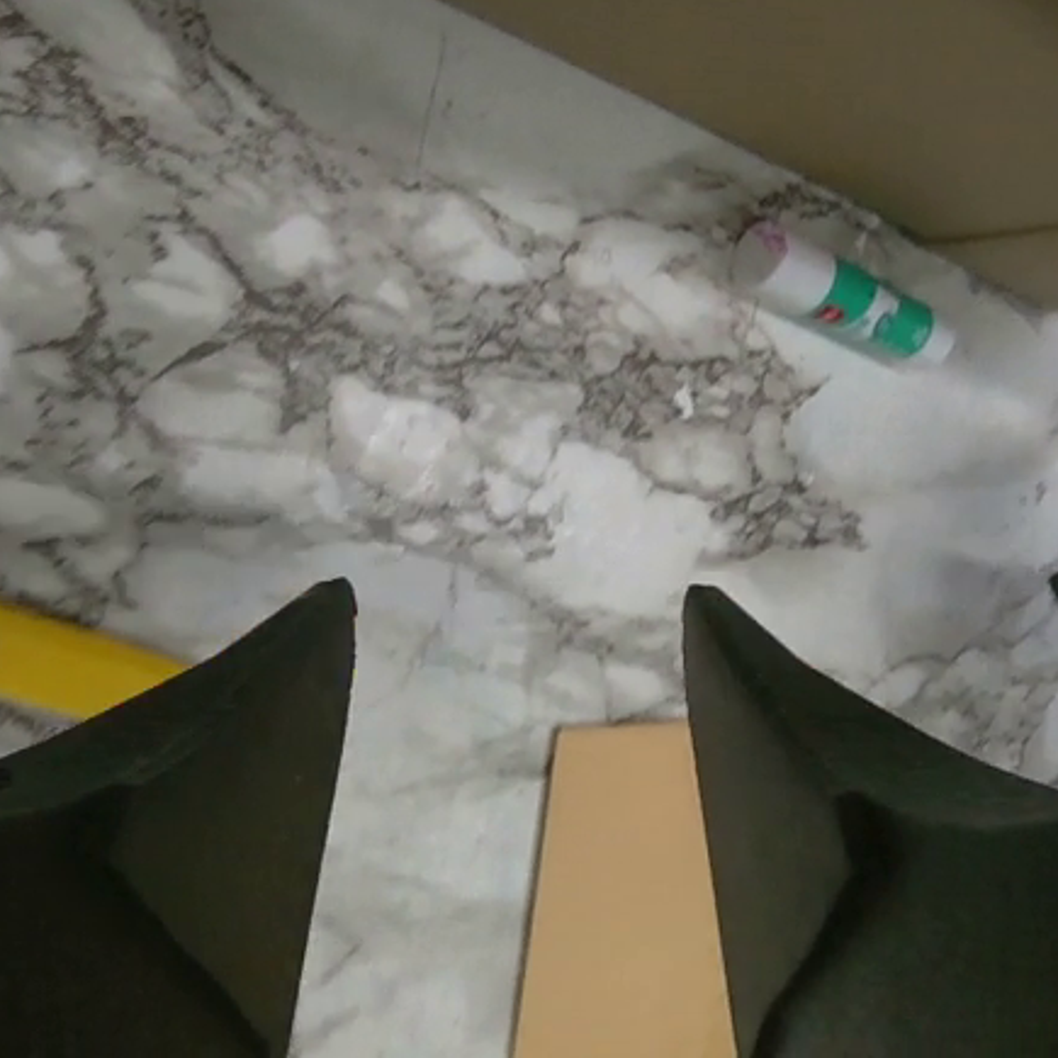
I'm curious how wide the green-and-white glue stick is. 0.019m
